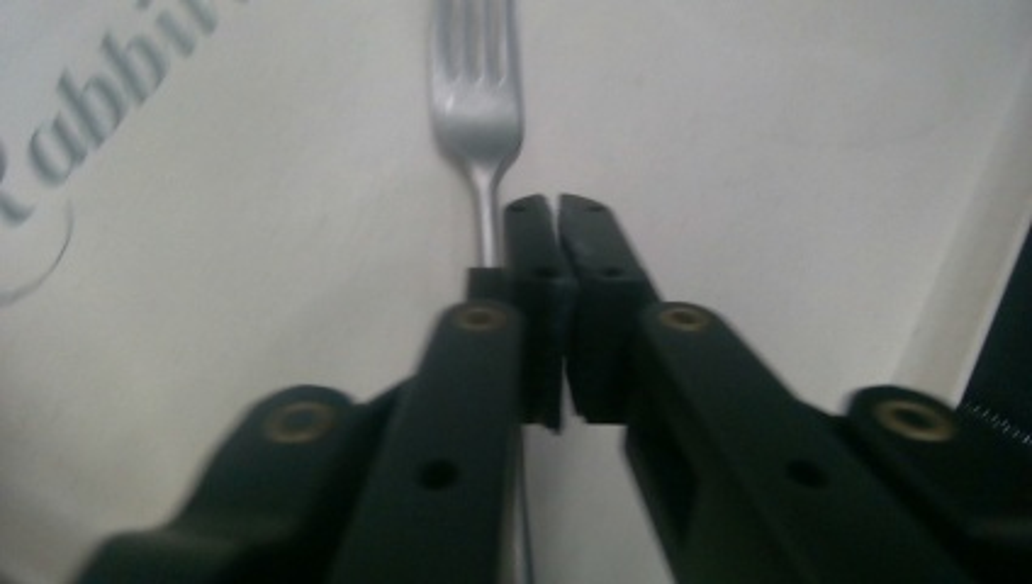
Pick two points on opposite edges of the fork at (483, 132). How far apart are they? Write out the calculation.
Real span ≈ 2.3 cm
Opposite edges: (434, 132), (522, 132)
Span in pixels = 522 − 434 = 88 px
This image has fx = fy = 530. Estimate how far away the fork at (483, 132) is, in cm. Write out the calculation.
Distance from the camera = focal length × real span ÷ span in pixels = 530 × 2.3 ÷ 88 = 13.9 cm
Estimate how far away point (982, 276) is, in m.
0.160
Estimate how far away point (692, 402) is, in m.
0.064
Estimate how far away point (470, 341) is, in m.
0.075
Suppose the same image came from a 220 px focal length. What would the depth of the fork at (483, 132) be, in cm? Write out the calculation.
Distance from the camera = focal length × real span ÷ span in pixels = 220 × 2.3 ÷ 88 = 5.7 cm
